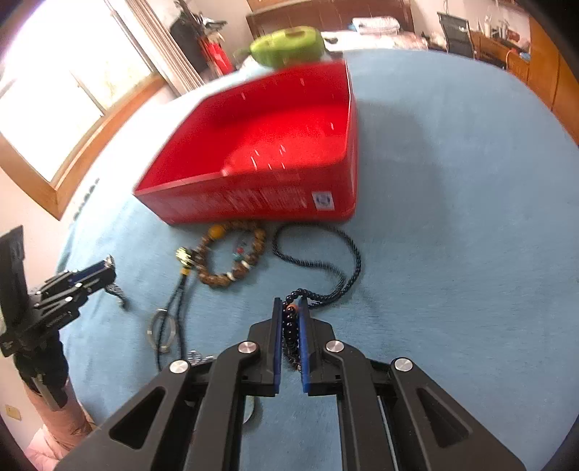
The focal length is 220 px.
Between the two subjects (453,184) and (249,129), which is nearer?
(453,184)

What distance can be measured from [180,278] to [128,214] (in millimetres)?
237

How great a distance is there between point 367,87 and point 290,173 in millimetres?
283

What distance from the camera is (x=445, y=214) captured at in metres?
0.160

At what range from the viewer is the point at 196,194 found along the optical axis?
0.190 metres

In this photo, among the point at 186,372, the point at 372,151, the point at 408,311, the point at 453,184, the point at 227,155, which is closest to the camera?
the point at 186,372

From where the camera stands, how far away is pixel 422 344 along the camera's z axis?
0.127 metres

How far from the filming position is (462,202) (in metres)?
0.158

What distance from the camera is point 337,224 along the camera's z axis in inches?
7.48

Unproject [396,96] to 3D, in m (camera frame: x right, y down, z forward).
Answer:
(0.164, -0.230, 0.252)

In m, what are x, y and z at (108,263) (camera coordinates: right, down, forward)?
(-0.184, 0.016, 0.170)

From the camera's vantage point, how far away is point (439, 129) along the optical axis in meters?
0.201

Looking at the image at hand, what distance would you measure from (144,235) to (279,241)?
0.722ft

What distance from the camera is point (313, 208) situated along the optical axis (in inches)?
7.00

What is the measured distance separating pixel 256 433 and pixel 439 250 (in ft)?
0.685

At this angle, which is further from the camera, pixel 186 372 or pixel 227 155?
pixel 227 155

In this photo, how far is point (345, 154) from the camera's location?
131mm
